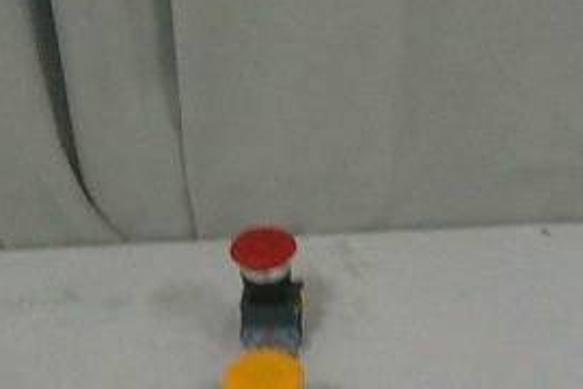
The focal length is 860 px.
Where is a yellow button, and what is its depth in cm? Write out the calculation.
Pixel: (262, 381)
Edges: (225, 382), (303, 382)
Span in pixels = 303 − 225 = 78 px
Actual span ≈ 3.7 cm
Depth = focal length × actual span / span in pixels = 860 × 3.7 / 78 = 40.8 cm
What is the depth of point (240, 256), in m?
0.478
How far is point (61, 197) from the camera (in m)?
0.578
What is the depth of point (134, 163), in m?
0.560
